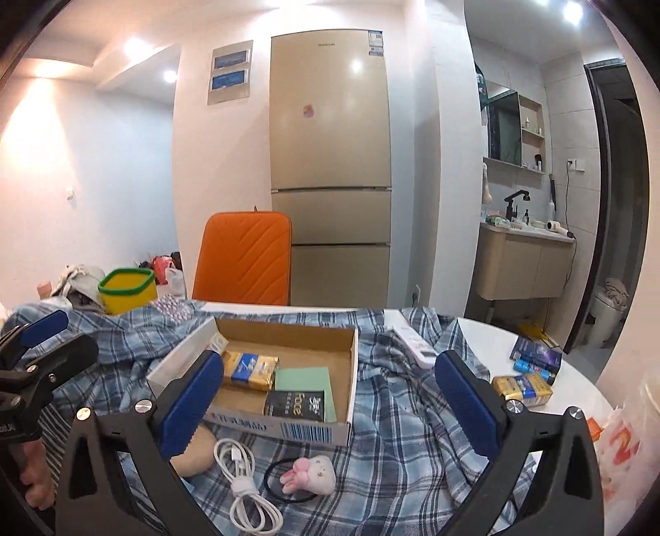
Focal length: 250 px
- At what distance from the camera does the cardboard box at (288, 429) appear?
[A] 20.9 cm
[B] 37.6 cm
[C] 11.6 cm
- [A] 20.9 cm
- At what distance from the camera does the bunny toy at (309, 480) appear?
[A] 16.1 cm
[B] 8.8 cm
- [A] 16.1 cm
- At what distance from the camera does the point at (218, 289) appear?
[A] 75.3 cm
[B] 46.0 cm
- [A] 75.3 cm
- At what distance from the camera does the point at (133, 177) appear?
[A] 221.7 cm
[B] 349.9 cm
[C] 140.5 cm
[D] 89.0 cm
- [A] 221.7 cm
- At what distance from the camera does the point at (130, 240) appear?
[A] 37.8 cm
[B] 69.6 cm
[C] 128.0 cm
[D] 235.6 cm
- [D] 235.6 cm
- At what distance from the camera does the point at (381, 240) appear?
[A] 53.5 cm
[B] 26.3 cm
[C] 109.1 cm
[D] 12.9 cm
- [C] 109.1 cm
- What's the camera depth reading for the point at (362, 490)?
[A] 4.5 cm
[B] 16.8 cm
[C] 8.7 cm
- [B] 16.8 cm
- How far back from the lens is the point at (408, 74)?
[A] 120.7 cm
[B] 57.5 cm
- [A] 120.7 cm
